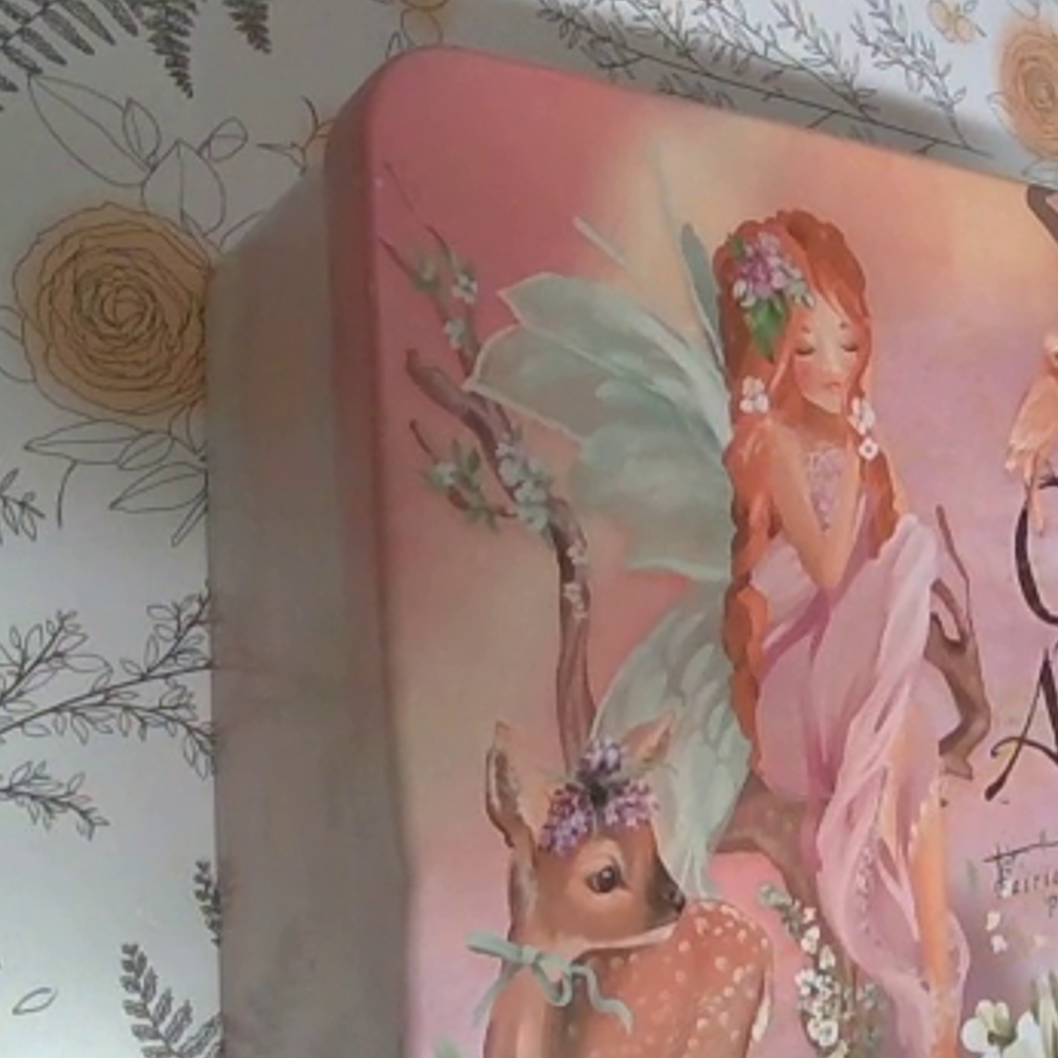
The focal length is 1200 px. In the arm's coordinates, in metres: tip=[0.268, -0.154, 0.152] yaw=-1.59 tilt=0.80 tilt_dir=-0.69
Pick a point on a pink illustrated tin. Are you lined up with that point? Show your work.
Pink illustrated tin: at (787, 561)
Going straight down, the gripper lands at: (148, 836)
Error right in the image ≈ 0.071 m
Error up in the image ≈ 0.042 m
Image right, in the arm's axes = (cos(yaw), sin(yaw)) = (cos(-1.59), sin(-1.59)) = (-0.019, -1.000)
Image up, in the arm's axes = (-sin(yaw), cos(yaw)) = (1.000, -0.019)
Move = error right × image right + error up × image up = 0.071 × (-0.019, -1.000) + 0.042 × (1.000, -0.019) = (0.041, -0.072) m
Goal = tip + move = (0.268, -0.154) + (0.041, -0.072) = (0.309, -0.226) m
Length of the move = √(0.041² + (-0.072)²) = 0.083 m
Lined up (within 0.02 m)? 0.083 ≥ 0.02, so no
